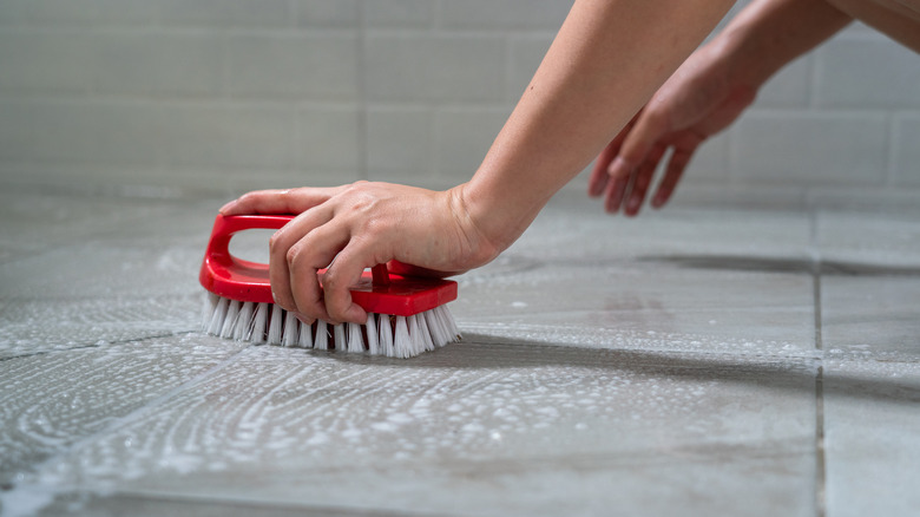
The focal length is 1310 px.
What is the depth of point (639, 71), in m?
0.665
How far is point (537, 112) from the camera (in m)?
0.682
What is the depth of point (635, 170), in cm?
106.5
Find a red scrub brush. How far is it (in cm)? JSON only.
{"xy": [270, 324], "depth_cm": 75.3}
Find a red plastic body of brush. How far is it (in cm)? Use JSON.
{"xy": [260, 286], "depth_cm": 74.4}
